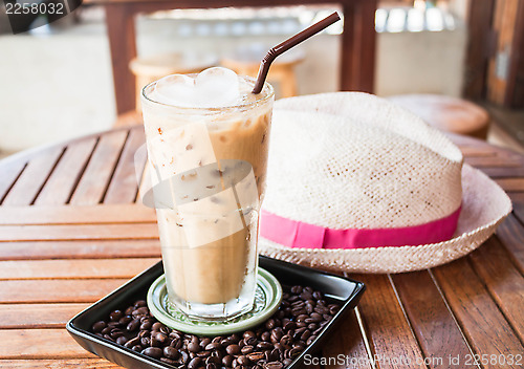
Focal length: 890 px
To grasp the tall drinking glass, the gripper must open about 7 centimetres.
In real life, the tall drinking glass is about 17 centimetres long.
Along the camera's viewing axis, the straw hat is 70 centimetres out.
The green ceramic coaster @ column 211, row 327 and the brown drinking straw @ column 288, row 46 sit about 20 centimetres from each other.
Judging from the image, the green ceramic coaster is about 9 centimetres long.
